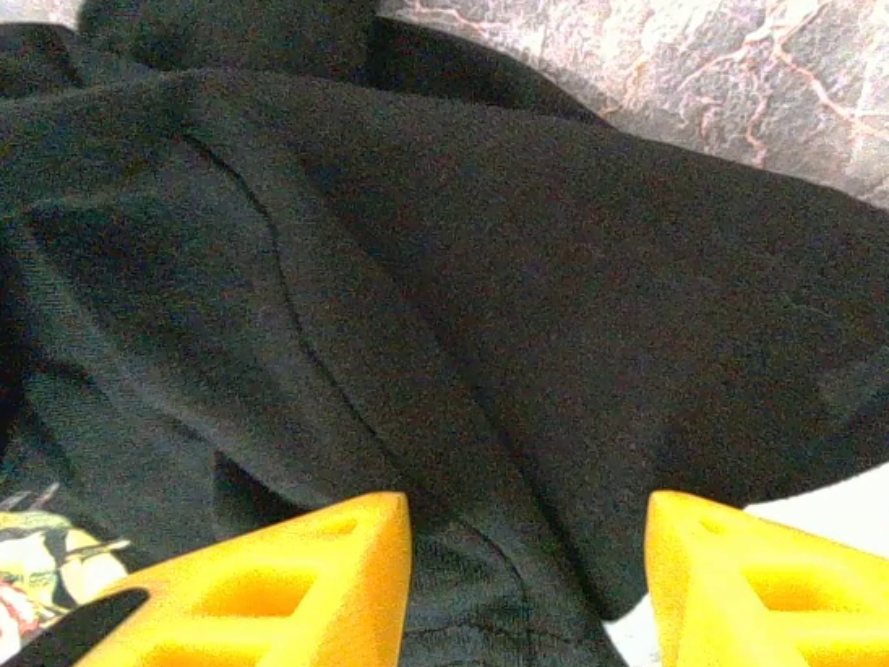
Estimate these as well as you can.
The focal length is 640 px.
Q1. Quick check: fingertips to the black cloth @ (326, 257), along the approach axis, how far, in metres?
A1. 0.022 metres.

